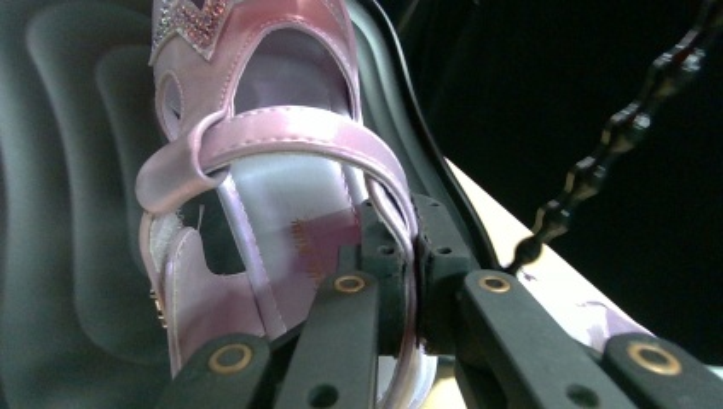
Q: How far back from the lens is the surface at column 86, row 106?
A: 17.6 centimetres
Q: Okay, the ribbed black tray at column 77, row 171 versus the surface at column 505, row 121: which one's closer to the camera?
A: the ribbed black tray at column 77, row 171
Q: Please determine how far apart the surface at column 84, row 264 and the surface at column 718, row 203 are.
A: 85.7 centimetres
